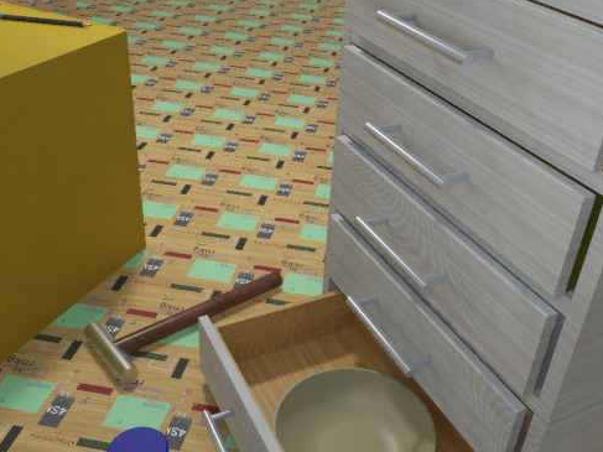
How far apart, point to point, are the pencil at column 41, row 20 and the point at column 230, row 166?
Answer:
20.8 inches
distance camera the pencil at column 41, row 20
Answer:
36.9 inches
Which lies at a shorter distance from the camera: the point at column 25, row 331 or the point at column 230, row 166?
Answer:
The point at column 25, row 331
